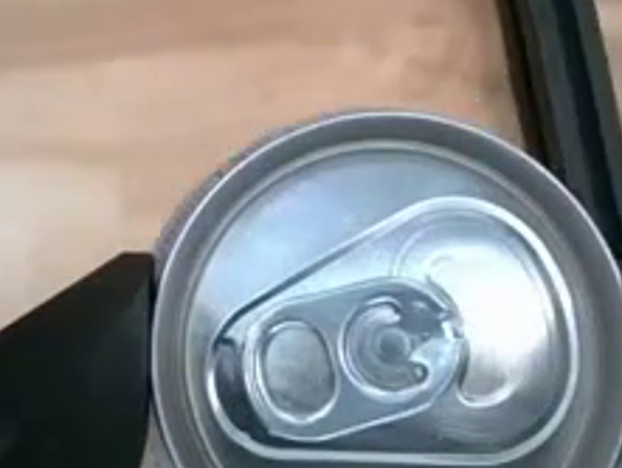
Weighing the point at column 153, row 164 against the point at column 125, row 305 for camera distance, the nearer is the point at column 125, row 305.
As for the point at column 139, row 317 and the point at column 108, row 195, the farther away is the point at column 108, row 195.
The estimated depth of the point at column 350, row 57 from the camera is 25.8 centimetres.
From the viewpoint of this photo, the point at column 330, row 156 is 10.5 centimetres away.
